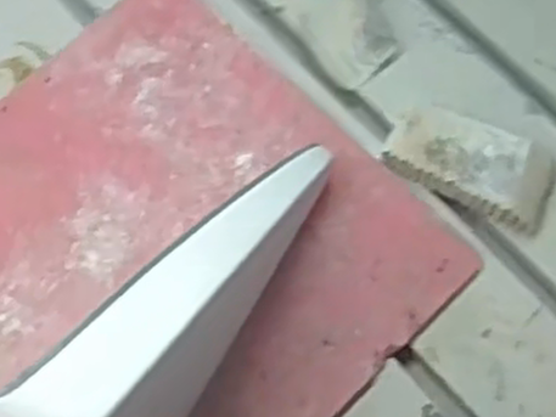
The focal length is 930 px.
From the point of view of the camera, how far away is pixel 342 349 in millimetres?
628

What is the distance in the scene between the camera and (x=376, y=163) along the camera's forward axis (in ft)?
2.204

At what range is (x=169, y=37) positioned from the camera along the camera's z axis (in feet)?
2.310

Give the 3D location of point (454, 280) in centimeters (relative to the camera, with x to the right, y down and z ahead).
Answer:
(12.2, 5.0, 65.0)

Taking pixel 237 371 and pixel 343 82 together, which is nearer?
pixel 237 371

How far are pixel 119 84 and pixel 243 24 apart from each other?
0.346ft

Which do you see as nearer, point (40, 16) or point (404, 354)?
point (404, 354)

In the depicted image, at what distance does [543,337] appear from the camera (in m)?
0.639

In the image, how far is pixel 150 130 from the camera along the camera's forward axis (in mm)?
690

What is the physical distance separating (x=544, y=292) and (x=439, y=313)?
75 mm

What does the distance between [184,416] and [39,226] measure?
0.568 feet

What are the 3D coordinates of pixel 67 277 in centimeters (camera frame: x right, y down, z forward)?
(-14.8, 4.9, 65.3)

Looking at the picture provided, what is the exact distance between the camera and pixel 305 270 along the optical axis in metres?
0.643

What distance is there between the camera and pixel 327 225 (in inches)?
25.57

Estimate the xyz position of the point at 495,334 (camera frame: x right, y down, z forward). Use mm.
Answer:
(148, 86, 642)

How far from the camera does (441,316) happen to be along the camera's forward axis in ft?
2.114

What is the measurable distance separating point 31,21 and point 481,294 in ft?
1.307

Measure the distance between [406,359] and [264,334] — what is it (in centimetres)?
9.9

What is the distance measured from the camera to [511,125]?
0.688 m

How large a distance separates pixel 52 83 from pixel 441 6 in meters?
0.301
